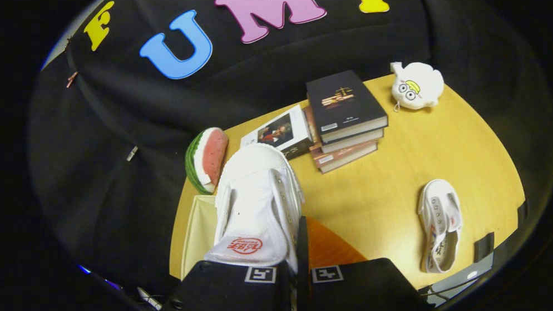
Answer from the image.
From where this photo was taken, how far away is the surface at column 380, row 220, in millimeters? ~322 millimeters
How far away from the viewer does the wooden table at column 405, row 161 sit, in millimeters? ~368 millimeters
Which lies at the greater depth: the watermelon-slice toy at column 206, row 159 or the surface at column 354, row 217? the watermelon-slice toy at column 206, row 159
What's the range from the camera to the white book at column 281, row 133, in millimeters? ~538 millimeters
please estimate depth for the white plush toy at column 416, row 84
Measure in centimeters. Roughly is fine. ~37 centimeters
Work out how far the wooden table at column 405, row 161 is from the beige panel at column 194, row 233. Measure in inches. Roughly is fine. ~21 inches
